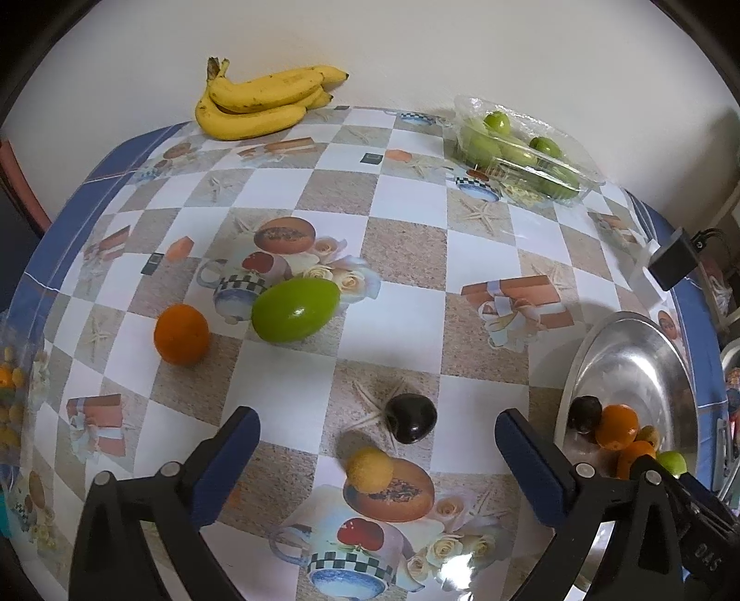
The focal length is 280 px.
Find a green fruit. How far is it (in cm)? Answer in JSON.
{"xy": [296, 307], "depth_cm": 15.4}
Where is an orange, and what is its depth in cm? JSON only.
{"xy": [181, 332], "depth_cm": 14.1}
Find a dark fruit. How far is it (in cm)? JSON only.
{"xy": [584, 416], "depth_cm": 14.5}
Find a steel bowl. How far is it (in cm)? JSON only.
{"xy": [610, 374], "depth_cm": 17.4}
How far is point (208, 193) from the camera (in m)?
0.23
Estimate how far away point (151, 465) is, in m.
0.13
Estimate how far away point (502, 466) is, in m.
0.15
